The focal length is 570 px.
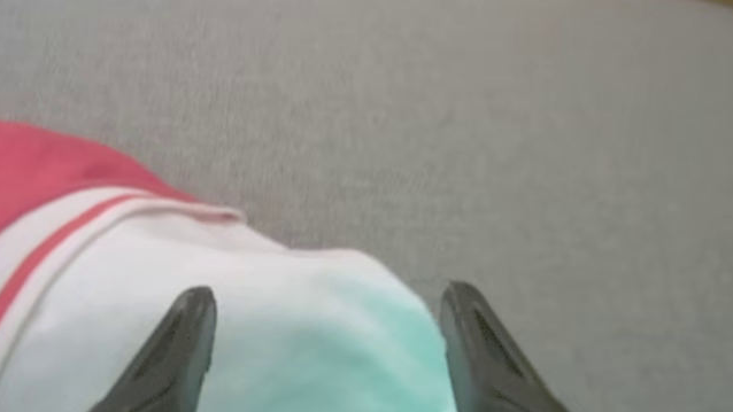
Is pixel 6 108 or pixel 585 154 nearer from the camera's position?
pixel 6 108

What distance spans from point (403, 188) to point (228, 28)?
132 millimetres

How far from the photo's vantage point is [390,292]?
0.140 meters

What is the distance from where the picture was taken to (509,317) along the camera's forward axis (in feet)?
0.656

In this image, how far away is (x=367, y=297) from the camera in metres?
0.138

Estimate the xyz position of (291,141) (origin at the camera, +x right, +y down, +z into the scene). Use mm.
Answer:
(-32, -27, 237)

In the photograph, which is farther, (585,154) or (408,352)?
(585,154)

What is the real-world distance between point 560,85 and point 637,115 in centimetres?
3.9

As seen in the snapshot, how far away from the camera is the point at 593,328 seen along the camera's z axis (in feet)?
0.668

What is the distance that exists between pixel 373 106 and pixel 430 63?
0.049 metres

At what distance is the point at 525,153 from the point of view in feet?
0.846

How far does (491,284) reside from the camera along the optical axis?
0.208 m

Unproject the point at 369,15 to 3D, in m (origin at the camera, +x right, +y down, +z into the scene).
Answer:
(0.001, -0.102, 0.317)

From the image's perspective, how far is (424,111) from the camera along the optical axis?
0.869 ft

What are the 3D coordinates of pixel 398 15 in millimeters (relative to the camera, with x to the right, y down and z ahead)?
(16, -103, 321)

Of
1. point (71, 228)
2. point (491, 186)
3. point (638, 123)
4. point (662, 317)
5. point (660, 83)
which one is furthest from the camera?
point (660, 83)

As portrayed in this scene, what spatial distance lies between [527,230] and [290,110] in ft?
0.366

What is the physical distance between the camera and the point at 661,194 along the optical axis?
0.256m

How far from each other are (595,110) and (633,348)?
0.426 ft

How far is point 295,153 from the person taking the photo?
0.234m

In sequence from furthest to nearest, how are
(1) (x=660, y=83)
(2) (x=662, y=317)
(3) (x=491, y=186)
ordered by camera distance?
(1) (x=660, y=83) → (3) (x=491, y=186) → (2) (x=662, y=317)

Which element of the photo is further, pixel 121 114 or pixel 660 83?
pixel 660 83

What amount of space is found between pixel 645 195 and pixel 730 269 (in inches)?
1.71
